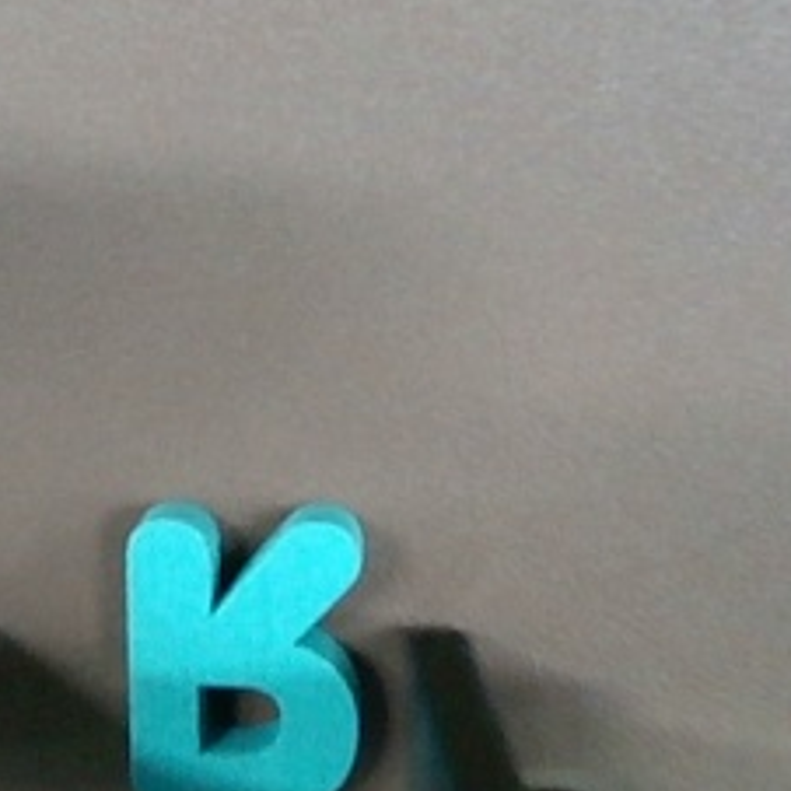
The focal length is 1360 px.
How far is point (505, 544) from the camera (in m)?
0.151
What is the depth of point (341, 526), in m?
0.146
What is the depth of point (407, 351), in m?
0.151
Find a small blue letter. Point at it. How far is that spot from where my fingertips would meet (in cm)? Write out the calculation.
Where the fingertips would meet: pixel (181, 687), depth ~ 16.4 cm
Small blue letter: pixel (257, 642), depth ~ 14.7 cm
Forward = object depth - fingertip depth = 14.7 - 16.4 = -1.7 cm
Right of the fingertips ~ 0.9 cm
Down from the fingertips ~ -1.1 cm
Straight-line distance = sqrt(forward**2 + right**2 + down**2) = sqrt((-1.7)**2 + 0.9**2 + (-1.1)**2) = 2.2 cm
